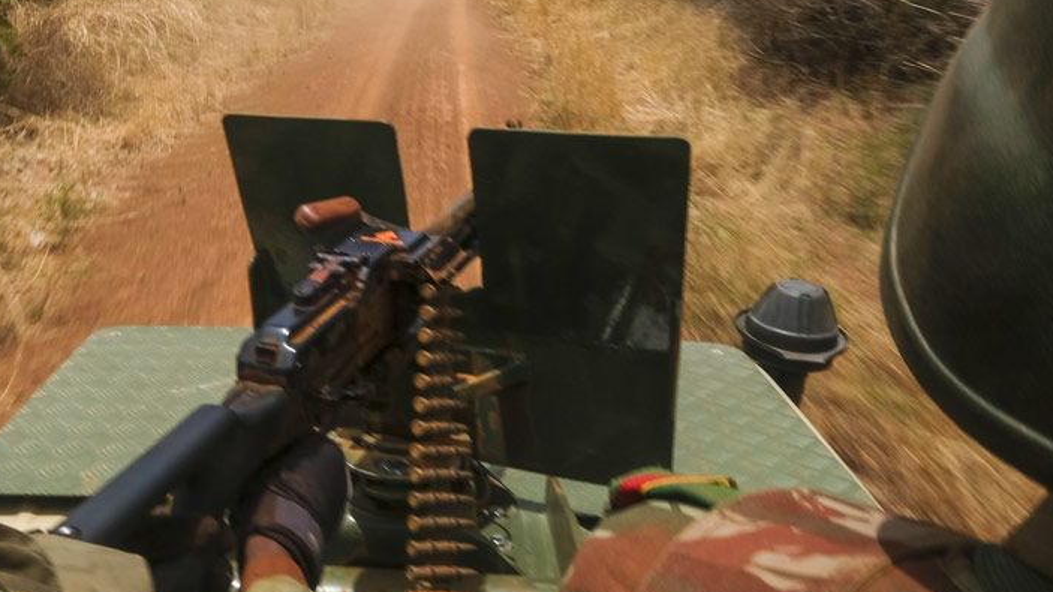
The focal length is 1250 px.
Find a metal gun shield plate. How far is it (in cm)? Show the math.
Position in the image: (580, 294)
Endpoints: (571, 134), (593, 478)
Size in the image = √((593 - 571)² + (478 - 134)²) = 345 px
Actual size ≈ 43.0 cm
Distance from the camera = focal length · actual size / size in the image = 1250 · 43.0 / 345 = 155.8 cm
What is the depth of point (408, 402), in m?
1.467
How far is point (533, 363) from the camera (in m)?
1.603
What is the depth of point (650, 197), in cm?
146.4
